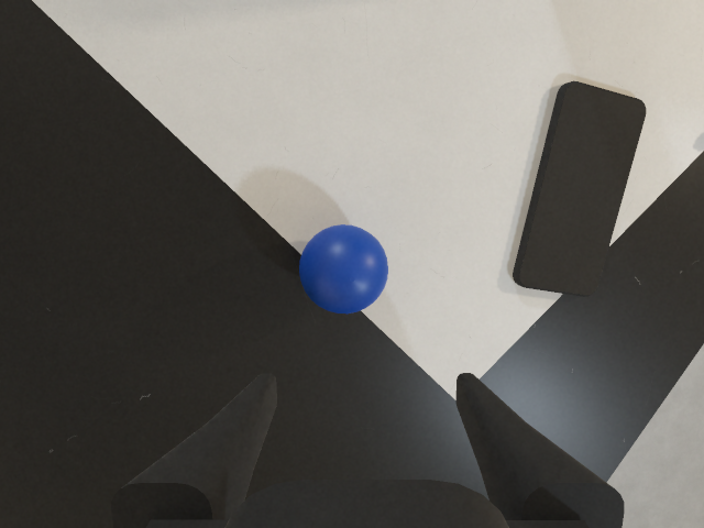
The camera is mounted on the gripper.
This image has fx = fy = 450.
**Question:** What's the spacing between the jaw tips and the phone?
**Answer:** 25.7 cm.

**Question:** How far across, left or right, is the ball from the jaws?
**Answer:** 1.3 cm to the left.

**Question:** Give the horizontal offset in the image from the fingertips to pixel (593, 314).
**Answer:** 18.6 cm to the right.

